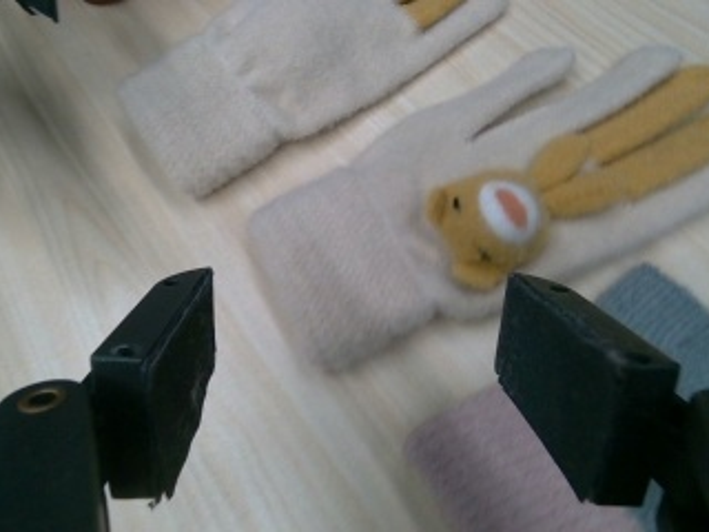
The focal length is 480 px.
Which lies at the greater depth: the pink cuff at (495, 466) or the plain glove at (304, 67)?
The plain glove is farther.
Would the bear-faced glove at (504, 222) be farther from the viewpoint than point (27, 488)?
Yes.
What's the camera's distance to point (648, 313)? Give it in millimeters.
That's 178 millimeters.
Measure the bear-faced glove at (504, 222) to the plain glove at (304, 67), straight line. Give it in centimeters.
Looks like 11.5 centimeters.
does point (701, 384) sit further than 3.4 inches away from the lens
Yes.
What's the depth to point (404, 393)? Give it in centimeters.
Approximately 18.2 centimeters.
